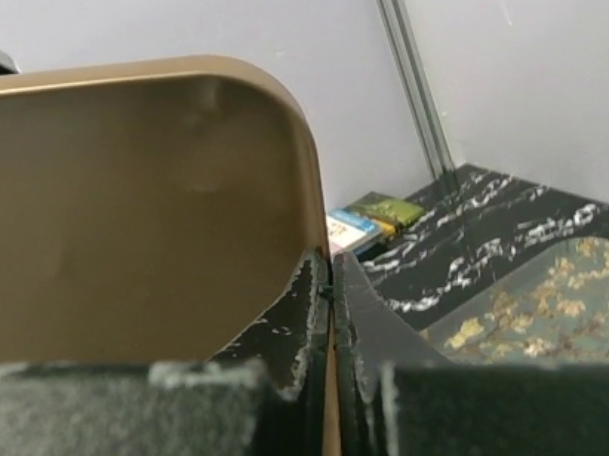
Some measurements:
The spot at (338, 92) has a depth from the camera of 87.9 centimetres.
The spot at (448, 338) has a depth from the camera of 58.7 centimetres.
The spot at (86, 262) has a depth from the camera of 14.0 centimetres.
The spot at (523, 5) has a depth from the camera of 64.0 centimetres.
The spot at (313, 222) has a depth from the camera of 13.7 centimetres.
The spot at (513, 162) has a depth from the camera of 81.9 centimetres.
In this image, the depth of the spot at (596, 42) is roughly 57.7 centimetres.
